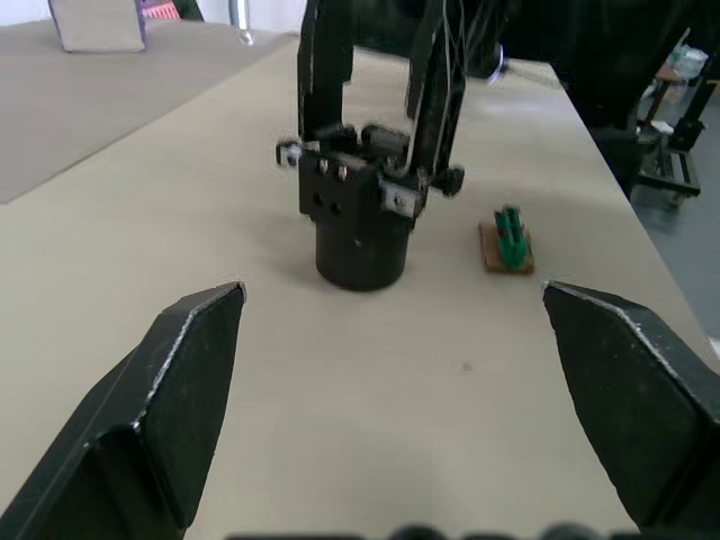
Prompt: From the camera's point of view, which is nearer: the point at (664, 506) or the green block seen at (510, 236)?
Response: the point at (664, 506)

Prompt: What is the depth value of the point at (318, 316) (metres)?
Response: approximately 0.211 metres

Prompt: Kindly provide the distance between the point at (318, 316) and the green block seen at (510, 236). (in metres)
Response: approximately 0.115 metres

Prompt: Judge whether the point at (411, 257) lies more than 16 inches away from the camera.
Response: no

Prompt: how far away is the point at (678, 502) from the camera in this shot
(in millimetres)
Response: approximately 63 millimetres

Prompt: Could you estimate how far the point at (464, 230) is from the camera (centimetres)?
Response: approximately 27.9 centimetres

